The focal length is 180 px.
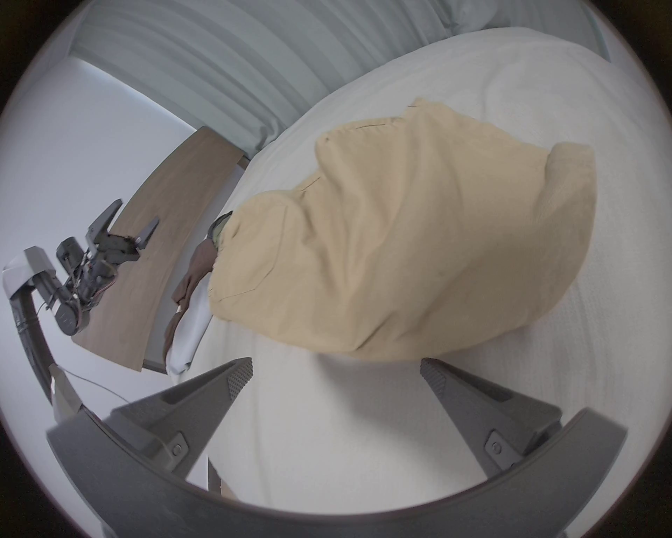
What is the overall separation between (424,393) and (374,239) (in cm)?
10.9

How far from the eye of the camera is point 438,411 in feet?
0.242

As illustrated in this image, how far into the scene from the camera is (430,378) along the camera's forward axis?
0.077 m

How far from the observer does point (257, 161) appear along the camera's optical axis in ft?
3.010

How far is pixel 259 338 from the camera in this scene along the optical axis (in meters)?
0.195

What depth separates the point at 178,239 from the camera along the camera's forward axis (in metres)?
0.758

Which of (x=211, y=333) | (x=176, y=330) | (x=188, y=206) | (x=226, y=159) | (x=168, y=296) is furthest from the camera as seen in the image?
(x=226, y=159)

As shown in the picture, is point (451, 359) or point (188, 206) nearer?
point (451, 359)

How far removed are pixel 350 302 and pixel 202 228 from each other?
1.111 meters

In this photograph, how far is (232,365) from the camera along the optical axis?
0.250ft

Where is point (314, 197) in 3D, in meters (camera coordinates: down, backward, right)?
(-0.092, -0.222, -0.027)

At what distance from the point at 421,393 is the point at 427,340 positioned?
31 millimetres

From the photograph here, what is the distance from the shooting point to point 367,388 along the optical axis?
0.103 meters

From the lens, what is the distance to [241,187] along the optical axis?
2.617 ft

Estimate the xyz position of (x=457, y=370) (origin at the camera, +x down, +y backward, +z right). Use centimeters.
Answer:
(4.4, -6.4, 5.4)

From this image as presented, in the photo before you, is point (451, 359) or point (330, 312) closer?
point (451, 359)

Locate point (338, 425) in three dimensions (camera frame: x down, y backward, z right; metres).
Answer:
(0.107, -0.102, 0.003)

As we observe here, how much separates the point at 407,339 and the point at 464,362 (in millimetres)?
34

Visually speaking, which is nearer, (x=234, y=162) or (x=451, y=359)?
(x=451, y=359)

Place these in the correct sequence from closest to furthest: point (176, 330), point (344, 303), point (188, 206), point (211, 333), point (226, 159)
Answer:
point (344, 303) → point (211, 333) → point (176, 330) → point (188, 206) → point (226, 159)

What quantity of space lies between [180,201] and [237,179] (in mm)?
441

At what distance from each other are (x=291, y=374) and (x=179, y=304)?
573mm

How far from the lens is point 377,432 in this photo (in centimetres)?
8.6
